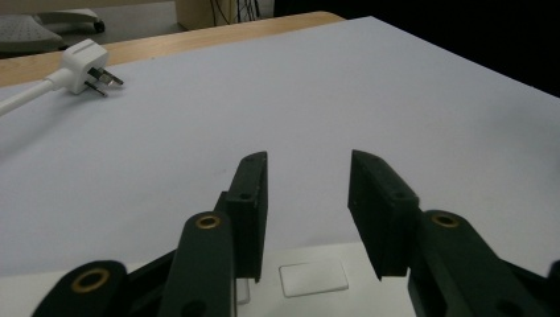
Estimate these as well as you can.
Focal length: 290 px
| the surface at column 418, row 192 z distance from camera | 20.9 cm |
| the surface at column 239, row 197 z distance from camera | 7.6 cm |
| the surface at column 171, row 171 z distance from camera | 19.2 cm |
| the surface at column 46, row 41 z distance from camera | 126.9 cm |
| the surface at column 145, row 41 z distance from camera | 36.1 cm |
